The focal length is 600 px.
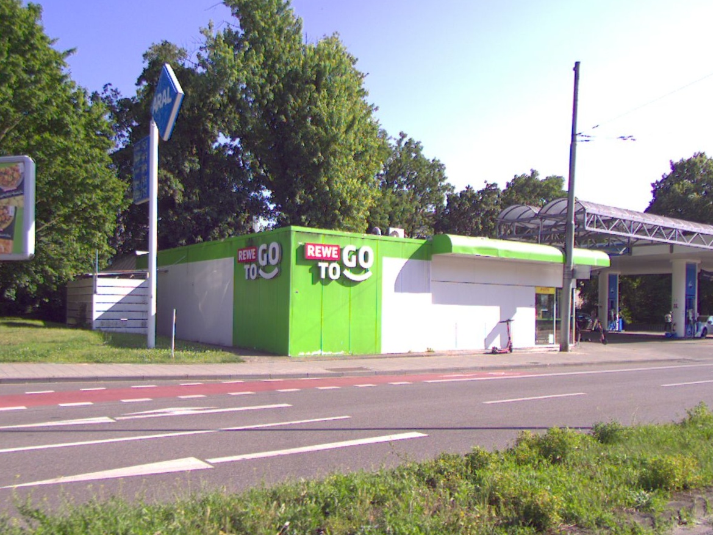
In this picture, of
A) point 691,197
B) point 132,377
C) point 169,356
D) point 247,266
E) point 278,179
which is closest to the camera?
point 132,377

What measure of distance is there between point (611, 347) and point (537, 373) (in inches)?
466

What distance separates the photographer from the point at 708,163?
6383cm

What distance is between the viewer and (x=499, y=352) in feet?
69.1

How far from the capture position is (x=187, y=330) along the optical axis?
23204mm

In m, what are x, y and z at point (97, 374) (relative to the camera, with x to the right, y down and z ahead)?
(-5.72, 2.25, 12.56)

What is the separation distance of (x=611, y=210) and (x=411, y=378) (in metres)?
18.4

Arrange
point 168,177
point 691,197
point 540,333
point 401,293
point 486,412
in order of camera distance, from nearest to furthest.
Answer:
point 486,412 < point 401,293 < point 540,333 < point 168,177 < point 691,197

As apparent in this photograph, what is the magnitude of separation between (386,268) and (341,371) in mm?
6011

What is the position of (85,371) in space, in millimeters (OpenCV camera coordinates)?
(-5980, 2199, 12477)

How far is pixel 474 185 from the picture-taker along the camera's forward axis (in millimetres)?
61419

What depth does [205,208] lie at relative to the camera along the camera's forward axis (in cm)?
3380

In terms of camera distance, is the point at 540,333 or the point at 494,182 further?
the point at 494,182

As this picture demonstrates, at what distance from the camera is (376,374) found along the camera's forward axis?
14.1m

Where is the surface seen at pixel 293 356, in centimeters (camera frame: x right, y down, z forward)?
(-182, 246, 1709)

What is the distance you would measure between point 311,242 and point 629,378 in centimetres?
900

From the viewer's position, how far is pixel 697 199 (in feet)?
201

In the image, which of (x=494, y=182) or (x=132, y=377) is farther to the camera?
(x=494, y=182)

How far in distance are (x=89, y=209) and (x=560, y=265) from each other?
17.9 m

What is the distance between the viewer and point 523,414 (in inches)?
350

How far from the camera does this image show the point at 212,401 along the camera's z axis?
30.7 feet

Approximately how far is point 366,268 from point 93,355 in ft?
29.2

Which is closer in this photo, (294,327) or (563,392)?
(563,392)
